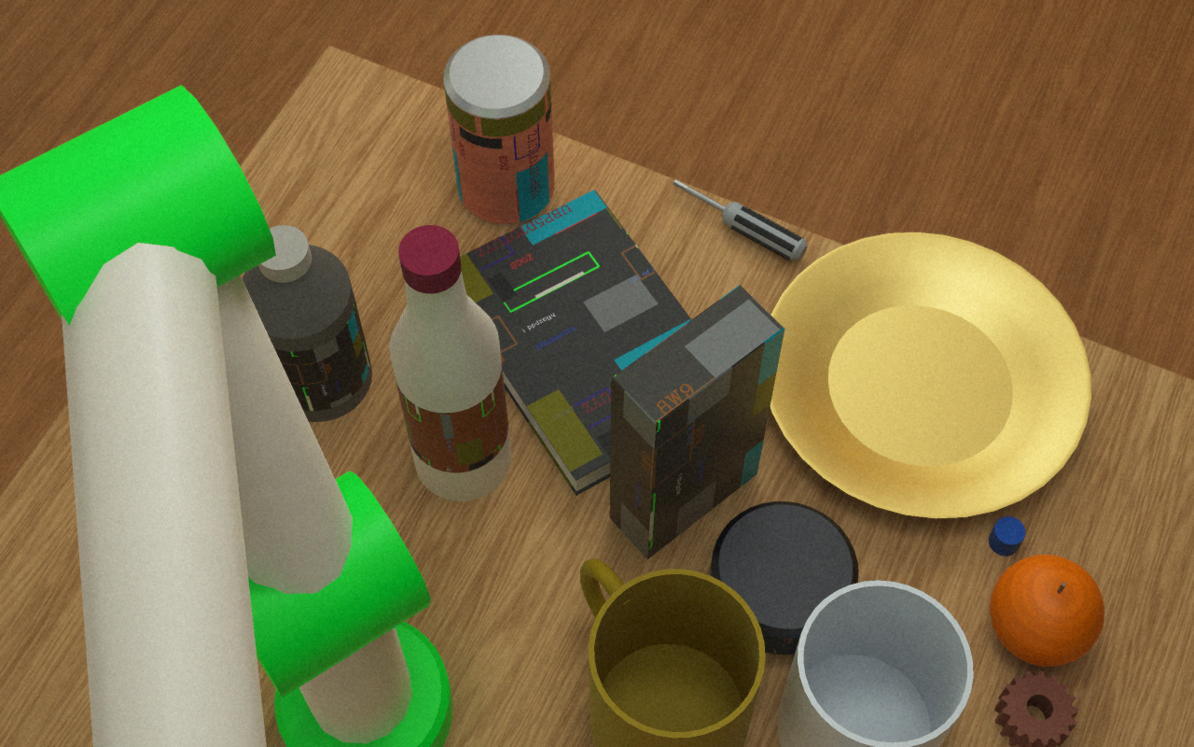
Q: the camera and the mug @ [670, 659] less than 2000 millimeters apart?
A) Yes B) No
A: A
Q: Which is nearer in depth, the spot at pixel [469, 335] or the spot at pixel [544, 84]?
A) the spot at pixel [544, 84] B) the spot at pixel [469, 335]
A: B
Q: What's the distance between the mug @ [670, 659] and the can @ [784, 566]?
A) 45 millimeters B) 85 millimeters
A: B
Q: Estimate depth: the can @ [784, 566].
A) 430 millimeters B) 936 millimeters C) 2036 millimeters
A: B
